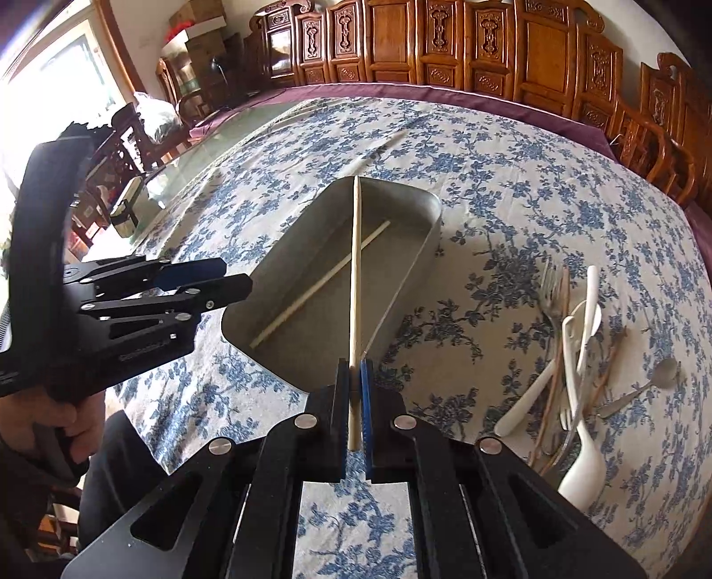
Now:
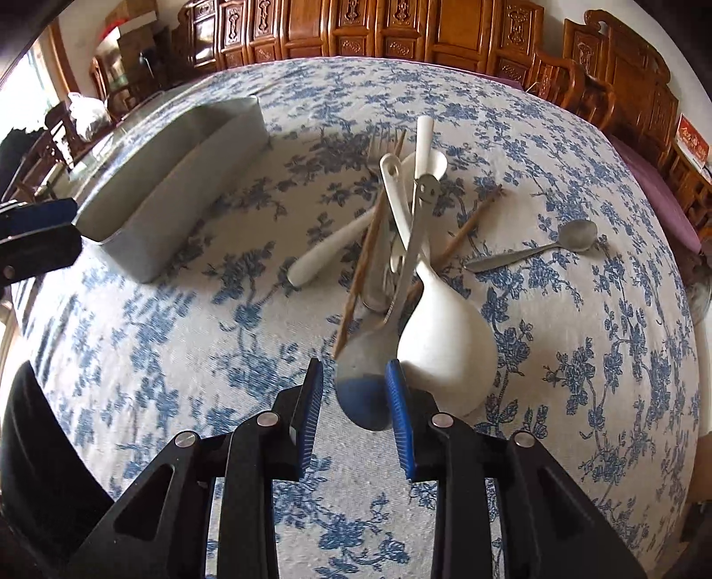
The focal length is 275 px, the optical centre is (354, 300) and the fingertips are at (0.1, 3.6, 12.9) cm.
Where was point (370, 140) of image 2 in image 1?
[538, 268]
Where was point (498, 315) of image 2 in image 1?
[608, 448]
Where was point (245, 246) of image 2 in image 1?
[450, 389]
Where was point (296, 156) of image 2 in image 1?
[473, 274]
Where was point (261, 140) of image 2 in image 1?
[435, 243]
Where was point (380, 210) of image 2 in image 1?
[558, 369]
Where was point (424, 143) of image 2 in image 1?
[592, 299]
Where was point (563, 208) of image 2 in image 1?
[659, 341]
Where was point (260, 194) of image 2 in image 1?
[451, 325]
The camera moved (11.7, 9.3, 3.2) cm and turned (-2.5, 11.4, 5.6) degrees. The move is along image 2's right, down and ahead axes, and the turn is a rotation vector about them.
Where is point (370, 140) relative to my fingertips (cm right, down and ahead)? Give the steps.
Match in image 1: (538, 268)
Lens distortion: too large to triangulate
Depth ≈ 24.1 cm
Right of the camera ≈ 1.6 cm
Down from the camera ≈ -16.0 cm
Offset = (right, down, depth) - fingertips = (1.6, -16.0, 24.1) - (0.1, 3.6, 12.9) = (1.5, -19.6, 11.2) cm
Between the fingers? no
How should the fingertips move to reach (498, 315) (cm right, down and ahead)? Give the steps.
Match in image 1: (608, 448)
Lens distortion: too large to triangulate
Depth ≈ 14.8 cm
Right of the camera ≈ 8.6 cm
Down from the camera ≈ 0.8 cm
Offset = (right, down, depth) - fingertips = (8.6, 0.8, 14.8) - (0.1, 3.6, 12.9) = (8.5, -2.8, 1.9) cm
Between the fingers? no
